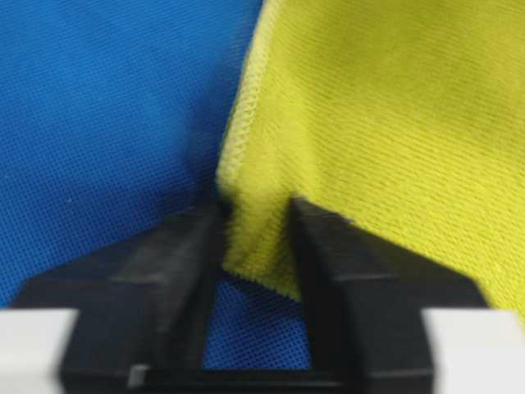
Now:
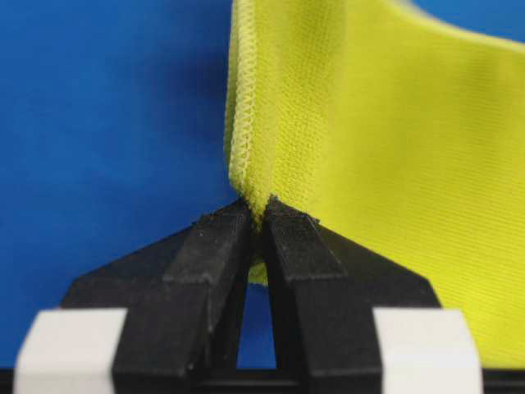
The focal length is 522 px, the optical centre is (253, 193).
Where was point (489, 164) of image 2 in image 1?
out of view
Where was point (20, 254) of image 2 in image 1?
out of view
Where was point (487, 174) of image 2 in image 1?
out of view
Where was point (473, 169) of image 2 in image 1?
out of view
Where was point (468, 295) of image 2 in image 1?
out of view
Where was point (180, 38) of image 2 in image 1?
out of view
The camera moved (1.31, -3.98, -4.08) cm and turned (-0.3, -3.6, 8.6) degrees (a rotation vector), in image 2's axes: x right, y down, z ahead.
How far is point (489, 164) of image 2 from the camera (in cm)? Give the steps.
Match in image 1: out of view, so can't triangulate
Estimated depth ≈ 17.5 cm
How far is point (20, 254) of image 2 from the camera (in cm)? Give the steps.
Match in image 1: out of view, so can't triangulate
Estimated depth ≈ 19.3 cm
